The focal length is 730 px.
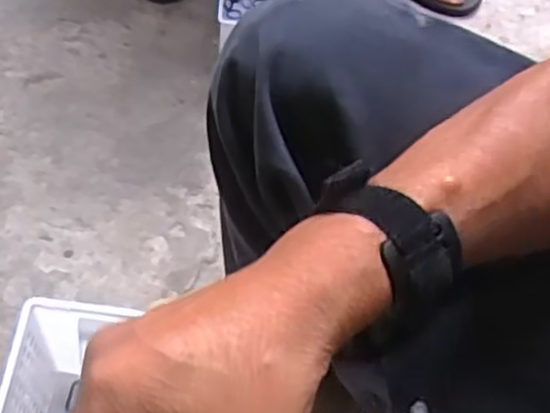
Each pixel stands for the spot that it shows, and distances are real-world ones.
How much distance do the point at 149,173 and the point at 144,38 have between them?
0.748ft

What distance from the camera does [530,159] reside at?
1.048 feet

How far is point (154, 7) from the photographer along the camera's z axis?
1.012 metres

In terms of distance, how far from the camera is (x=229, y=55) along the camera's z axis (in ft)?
1.253

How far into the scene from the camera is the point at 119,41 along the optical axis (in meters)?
0.974

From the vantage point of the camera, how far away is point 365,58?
36.1cm

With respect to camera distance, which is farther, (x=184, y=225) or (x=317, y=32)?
(x=184, y=225)

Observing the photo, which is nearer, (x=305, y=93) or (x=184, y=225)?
(x=305, y=93)

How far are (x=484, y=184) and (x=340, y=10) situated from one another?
118 millimetres

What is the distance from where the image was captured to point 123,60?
0.956 metres

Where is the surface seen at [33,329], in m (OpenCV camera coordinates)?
(-0.164, 0.084, 0.486)

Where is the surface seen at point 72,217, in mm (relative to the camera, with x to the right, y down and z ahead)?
(-233, 13, 819)

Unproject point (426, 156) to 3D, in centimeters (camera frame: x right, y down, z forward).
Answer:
(6.5, -2.2, 32.3)

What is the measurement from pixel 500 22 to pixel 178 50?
0.477 metres

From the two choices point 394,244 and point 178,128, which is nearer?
point 394,244

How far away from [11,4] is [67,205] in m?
0.348

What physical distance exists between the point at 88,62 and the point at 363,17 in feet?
2.144

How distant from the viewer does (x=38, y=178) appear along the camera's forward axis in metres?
0.840

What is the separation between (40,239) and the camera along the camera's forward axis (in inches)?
31.48

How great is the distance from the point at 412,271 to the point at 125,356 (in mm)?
116

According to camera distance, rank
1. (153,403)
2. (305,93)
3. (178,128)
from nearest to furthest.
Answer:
1. (153,403)
2. (305,93)
3. (178,128)

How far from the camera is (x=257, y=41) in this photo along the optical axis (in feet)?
1.199

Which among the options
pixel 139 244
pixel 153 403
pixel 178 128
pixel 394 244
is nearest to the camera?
pixel 153 403
